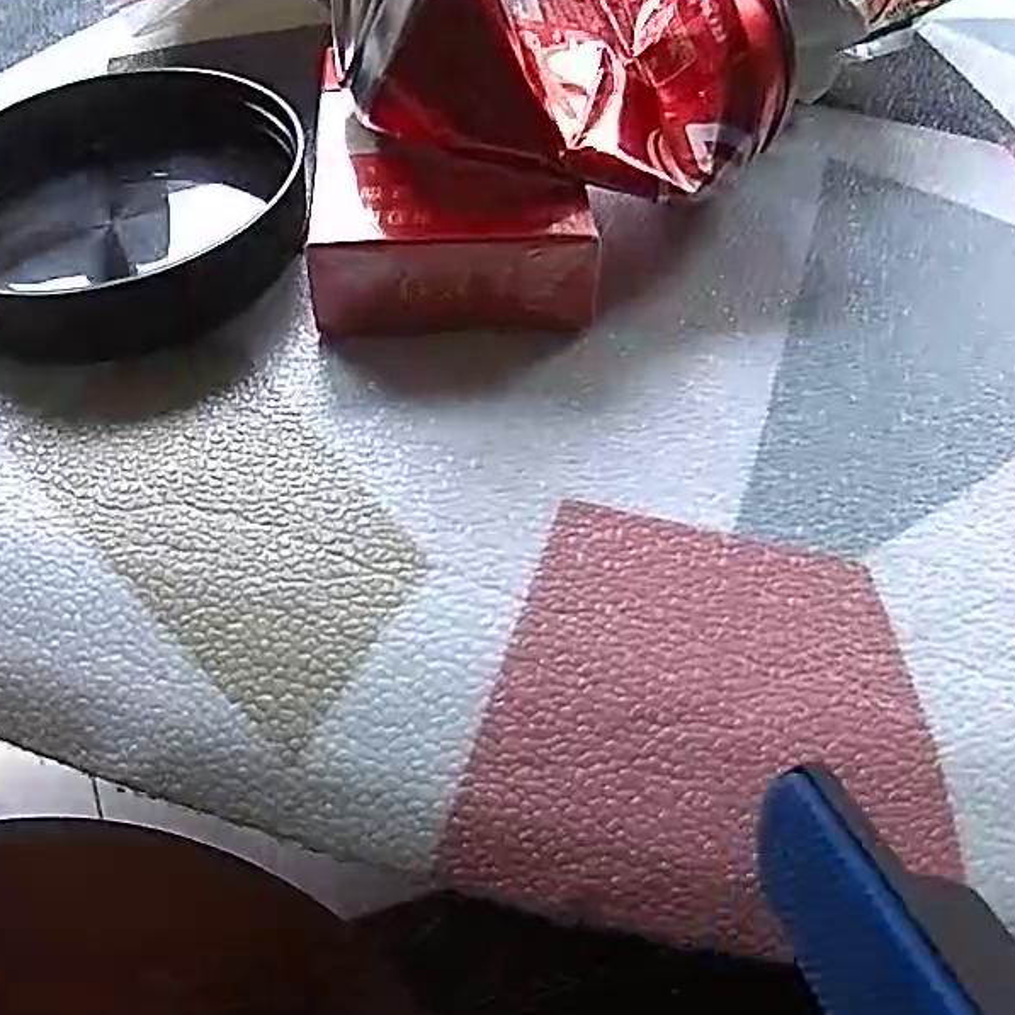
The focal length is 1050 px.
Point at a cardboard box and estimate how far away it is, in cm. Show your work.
Pixel: (420, 245)
Opposite edges: (312, 210), (594, 228)
Apparent span = sqrt((594 - 312)^2 + (228 - 210)^2) = 283 px
Real span: about 5.4 cm
Depth = focal length * real span / apparent span = 1050 * 5.4 / 283 = 20.0 cm
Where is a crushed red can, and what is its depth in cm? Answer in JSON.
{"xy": [495, 22], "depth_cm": 18.1}
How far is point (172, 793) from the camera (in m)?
0.160
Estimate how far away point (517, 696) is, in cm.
15.5
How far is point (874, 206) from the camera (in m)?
0.231
